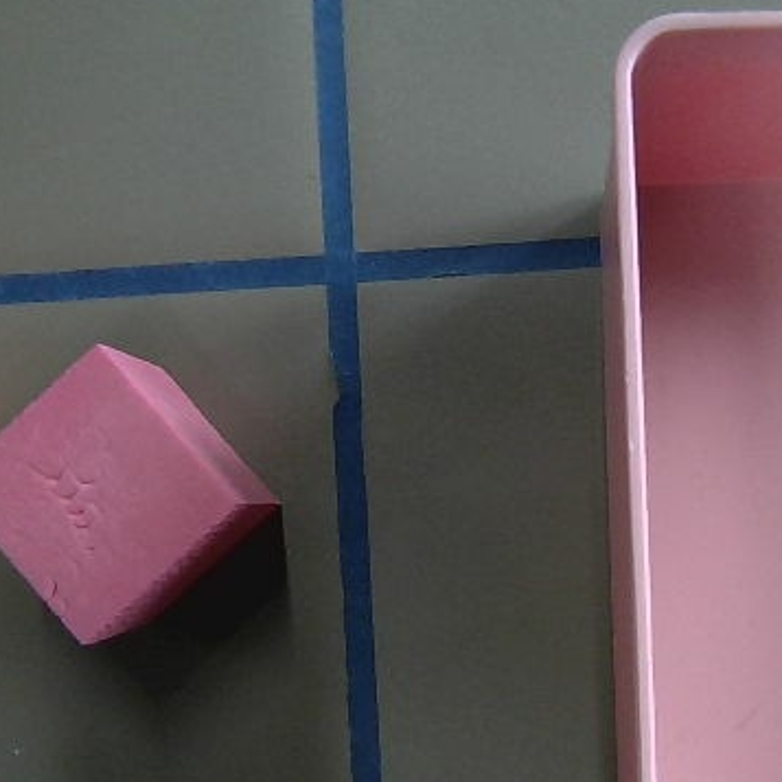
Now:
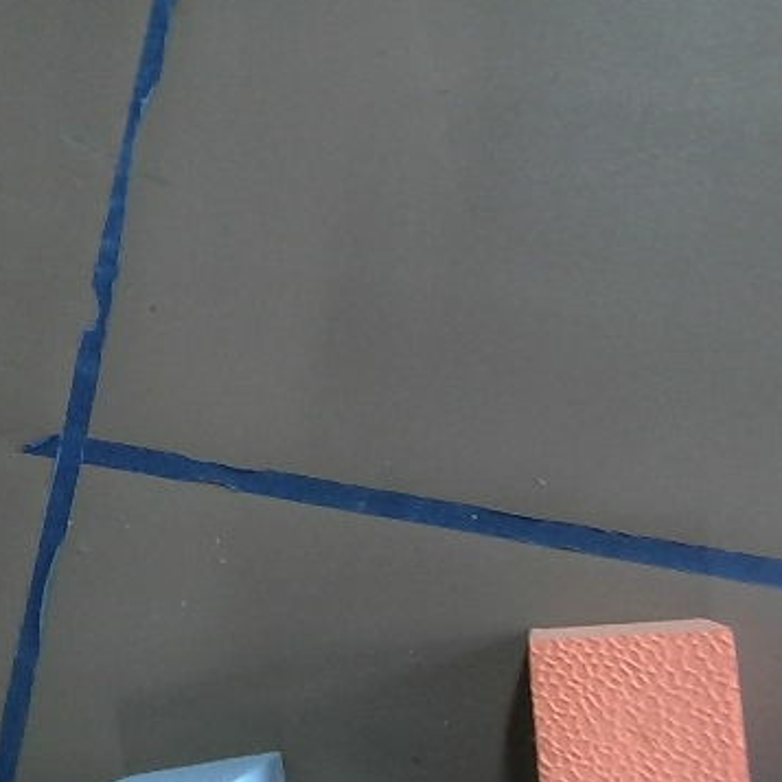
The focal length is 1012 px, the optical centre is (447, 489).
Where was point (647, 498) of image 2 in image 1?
out of view
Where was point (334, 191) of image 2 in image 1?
out of view
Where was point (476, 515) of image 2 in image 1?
out of view
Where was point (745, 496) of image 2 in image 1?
out of view
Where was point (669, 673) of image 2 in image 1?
out of view
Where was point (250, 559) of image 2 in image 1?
out of view
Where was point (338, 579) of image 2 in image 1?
out of view
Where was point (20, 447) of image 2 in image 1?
out of view
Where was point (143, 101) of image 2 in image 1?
out of view
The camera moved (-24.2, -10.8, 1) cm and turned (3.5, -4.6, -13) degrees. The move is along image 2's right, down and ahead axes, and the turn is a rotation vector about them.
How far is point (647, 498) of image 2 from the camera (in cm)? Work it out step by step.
In image 1: out of view, so can't triangulate
Depth by eye ≈ 35.7 cm
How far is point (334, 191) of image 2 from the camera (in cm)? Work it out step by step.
In image 1: out of view, so can't triangulate
Depth by eye ≈ 37.8 cm
